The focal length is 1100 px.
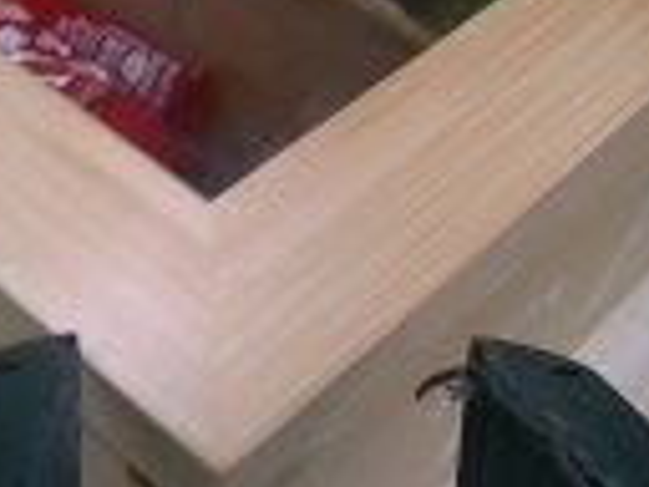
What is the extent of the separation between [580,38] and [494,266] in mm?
36

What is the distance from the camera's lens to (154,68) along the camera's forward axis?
19.5cm

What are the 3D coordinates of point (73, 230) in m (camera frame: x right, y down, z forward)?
(-0.026, -0.001, 0.113)

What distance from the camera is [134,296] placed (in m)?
0.108

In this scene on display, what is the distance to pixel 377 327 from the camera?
11.0 centimetres

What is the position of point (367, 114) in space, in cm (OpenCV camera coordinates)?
(0.4, -1.5, 13.1)

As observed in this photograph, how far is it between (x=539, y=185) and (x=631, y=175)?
33 mm

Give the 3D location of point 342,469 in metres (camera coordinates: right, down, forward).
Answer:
(0.002, 0.025, 0.119)

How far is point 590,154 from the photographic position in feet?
0.437

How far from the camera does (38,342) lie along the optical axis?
0.104m

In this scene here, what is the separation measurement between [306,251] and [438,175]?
20mm

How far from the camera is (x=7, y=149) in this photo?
0.119 m

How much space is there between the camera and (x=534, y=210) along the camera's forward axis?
129 millimetres

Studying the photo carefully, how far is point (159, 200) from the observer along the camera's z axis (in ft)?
0.385

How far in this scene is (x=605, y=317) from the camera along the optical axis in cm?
22.9
